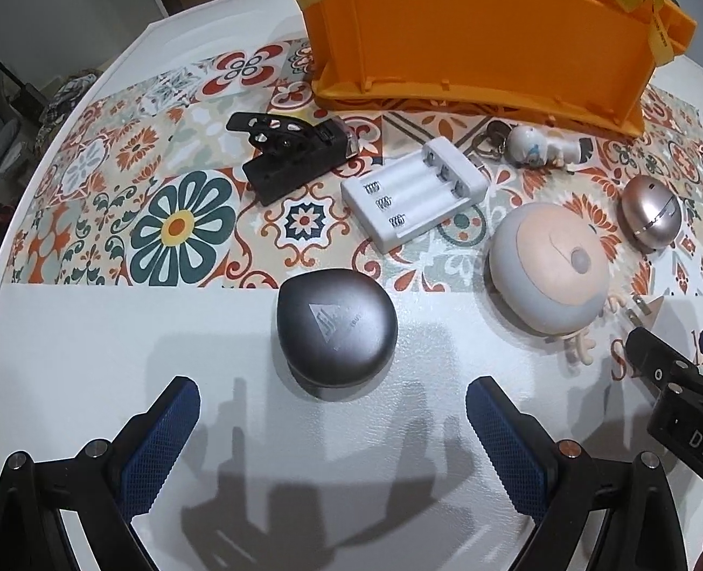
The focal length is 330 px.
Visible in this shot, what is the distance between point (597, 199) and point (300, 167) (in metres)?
0.203

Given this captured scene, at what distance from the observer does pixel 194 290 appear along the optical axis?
0.184m

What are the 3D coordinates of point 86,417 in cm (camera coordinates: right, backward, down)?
(-18.0, -16.0, 9.1)

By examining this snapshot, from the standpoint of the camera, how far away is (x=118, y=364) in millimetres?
171

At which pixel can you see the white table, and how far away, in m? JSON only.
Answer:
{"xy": [121, 352], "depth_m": 0.174}

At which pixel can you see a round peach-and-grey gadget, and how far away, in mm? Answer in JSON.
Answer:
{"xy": [549, 266], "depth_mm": 134}

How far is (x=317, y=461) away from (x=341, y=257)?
108 mm

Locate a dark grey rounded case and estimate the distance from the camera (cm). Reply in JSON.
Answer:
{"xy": [333, 330], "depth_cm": 13.9}

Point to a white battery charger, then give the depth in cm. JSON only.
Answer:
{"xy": [414, 192], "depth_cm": 18.4}

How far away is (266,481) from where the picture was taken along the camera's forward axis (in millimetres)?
142

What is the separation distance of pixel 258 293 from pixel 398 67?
182 millimetres

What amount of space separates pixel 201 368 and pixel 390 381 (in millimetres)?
102

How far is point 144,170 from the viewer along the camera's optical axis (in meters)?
0.234

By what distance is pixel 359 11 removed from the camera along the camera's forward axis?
0.496 feet

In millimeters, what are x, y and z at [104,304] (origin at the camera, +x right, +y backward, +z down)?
(-176, -189, 14)

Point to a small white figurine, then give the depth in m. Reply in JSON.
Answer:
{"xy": [536, 146], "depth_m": 0.172}

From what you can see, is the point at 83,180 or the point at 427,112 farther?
the point at 83,180

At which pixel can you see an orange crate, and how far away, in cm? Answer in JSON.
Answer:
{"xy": [477, 28], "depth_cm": 15.3}

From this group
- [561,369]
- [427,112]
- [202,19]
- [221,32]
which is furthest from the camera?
[202,19]

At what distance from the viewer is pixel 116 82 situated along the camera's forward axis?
33.4cm

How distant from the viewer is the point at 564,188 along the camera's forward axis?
18.4 cm

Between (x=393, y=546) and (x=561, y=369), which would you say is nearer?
(x=393, y=546)

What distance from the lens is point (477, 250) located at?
17.4 centimetres
